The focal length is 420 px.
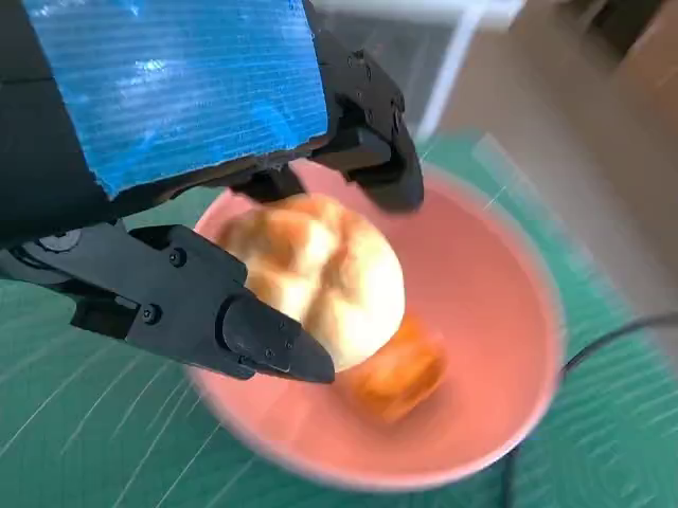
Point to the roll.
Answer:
(319, 277)

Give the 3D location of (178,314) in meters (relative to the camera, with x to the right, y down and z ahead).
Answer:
(-0.031, 0.011, 0.081)

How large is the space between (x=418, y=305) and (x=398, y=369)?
7.0cm

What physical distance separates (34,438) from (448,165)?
425 millimetres

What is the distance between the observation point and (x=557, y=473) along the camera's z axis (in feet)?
0.869

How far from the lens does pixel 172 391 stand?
10.29 inches

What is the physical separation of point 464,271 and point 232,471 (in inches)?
7.35

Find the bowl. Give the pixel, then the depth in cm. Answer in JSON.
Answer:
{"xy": [498, 307], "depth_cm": 25.1}

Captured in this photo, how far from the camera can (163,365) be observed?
27.1 centimetres

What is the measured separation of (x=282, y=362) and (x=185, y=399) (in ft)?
0.612

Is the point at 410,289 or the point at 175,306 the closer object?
the point at 175,306

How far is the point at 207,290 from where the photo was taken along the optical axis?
0.087 m

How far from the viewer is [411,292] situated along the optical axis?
0.287 metres

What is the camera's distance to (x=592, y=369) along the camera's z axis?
0.319 meters

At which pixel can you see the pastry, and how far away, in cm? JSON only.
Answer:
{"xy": [397, 375], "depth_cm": 22.2}

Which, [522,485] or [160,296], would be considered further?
[522,485]

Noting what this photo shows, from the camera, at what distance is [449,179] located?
445mm

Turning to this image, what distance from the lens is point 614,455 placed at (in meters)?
0.278

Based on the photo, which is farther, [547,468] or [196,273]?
[547,468]

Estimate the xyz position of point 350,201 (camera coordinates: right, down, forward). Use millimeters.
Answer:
(8, -38, 284)
